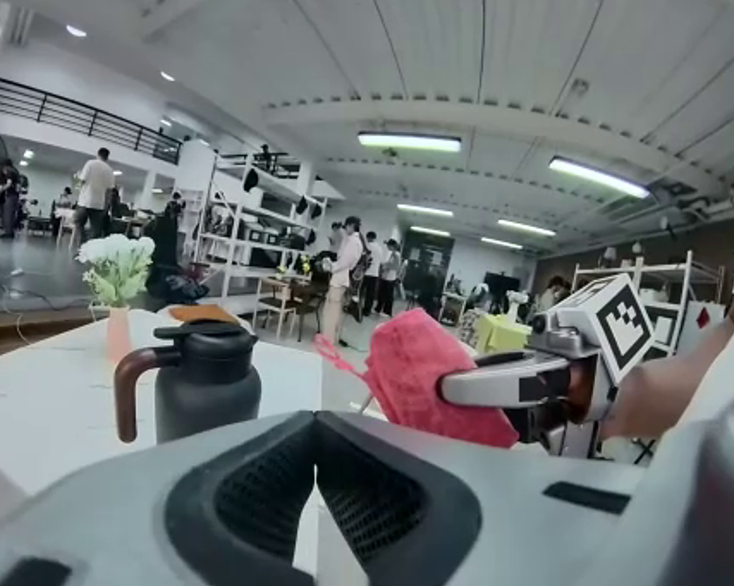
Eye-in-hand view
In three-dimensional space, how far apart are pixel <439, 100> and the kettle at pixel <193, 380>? Just about 3.166 m.
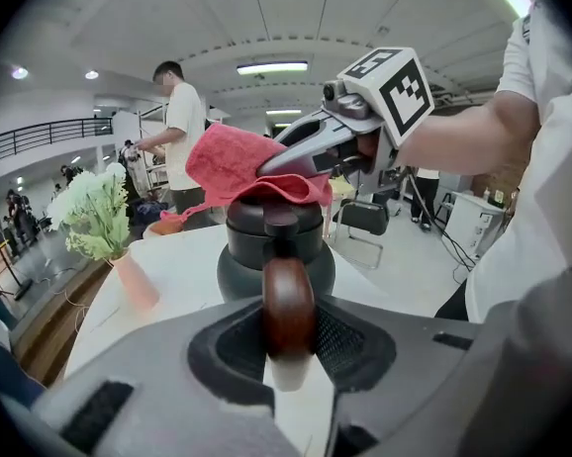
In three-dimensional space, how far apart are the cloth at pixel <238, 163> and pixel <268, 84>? Just about 4.584 m.
